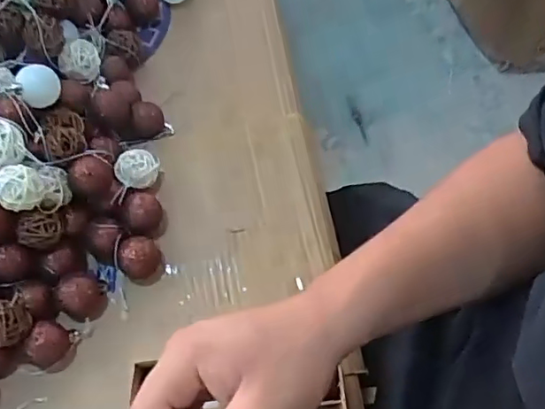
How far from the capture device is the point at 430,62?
1.540m

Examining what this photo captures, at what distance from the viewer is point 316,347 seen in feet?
0.987

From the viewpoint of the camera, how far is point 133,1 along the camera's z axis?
64.0 centimetres

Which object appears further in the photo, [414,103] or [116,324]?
[414,103]

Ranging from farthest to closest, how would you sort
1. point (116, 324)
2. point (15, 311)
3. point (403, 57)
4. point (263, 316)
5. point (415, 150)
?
point (403, 57) → point (415, 150) → point (116, 324) → point (15, 311) → point (263, 316)

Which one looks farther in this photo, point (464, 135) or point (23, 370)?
point (464, 135)

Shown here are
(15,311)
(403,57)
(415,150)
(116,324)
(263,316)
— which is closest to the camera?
(263,316)

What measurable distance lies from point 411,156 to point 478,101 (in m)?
0.246

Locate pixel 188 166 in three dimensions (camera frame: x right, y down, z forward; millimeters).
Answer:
(-85, -38, 581)

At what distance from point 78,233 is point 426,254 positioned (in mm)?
306

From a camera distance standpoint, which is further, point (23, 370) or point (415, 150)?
point (415, 150)

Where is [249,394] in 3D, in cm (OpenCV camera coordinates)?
(-1.1, 9.4, 28.3)

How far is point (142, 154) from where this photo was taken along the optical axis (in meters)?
0.544

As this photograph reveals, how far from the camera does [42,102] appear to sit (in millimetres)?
533

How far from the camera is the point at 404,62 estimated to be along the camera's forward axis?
5.138 ft

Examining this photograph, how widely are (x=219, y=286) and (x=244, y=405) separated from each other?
242 mm

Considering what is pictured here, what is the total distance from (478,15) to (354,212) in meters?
1.093

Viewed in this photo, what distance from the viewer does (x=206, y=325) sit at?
0.311 m

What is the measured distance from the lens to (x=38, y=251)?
49.7cm

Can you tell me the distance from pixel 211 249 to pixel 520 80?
1225 mm

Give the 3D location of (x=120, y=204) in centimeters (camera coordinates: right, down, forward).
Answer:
(-13.6, 0.0, 51.3)

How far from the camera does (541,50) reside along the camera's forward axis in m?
1.414

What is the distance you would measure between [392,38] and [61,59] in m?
1.226
